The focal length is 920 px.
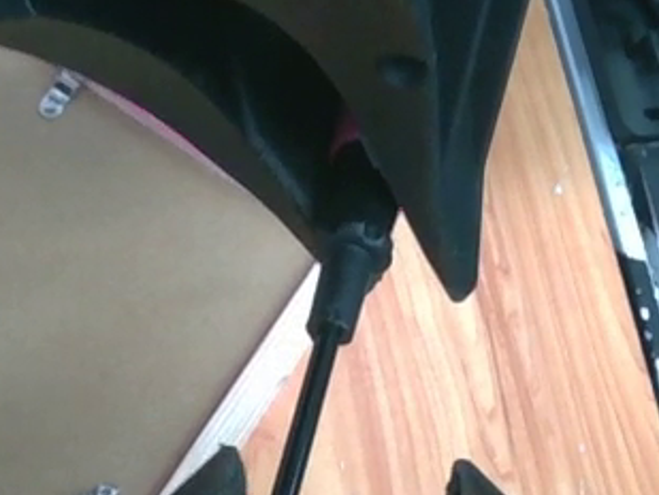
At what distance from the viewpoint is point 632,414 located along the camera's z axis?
368 millimetres

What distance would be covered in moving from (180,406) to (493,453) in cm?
12.2

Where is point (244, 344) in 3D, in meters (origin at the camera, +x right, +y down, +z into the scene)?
(-0.030, 0.035, 0.330)

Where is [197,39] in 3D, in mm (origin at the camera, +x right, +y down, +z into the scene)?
(-21, -33, 153)

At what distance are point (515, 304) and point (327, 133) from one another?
8.07 inches

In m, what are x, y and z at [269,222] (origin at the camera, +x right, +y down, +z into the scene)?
(-0.022, -0.008, 0.349)

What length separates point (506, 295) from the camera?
0.374 meters

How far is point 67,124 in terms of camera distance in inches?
13.57

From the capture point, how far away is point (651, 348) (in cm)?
38.2

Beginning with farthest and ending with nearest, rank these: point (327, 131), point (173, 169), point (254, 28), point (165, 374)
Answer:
point (173, 169)
point (165, 374)
point (327, 131)
point (254, 28)

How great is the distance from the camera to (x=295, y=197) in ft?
0.590

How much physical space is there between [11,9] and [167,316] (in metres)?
0.212

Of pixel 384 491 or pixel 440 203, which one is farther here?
pixel 384 491

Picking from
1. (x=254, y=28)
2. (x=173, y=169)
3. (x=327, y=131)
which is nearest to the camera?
(x=254, y=28)

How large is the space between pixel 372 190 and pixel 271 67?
0.029m

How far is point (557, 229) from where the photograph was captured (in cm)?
39.1

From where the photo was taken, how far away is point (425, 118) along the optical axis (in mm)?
153

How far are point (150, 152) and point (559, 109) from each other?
18.1cm

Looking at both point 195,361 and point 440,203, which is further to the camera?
point 195,361

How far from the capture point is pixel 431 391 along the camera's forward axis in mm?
352

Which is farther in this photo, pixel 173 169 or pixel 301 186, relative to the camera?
pixel 173 169

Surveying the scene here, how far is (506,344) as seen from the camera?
366 mm

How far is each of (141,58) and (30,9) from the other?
0.92 inches
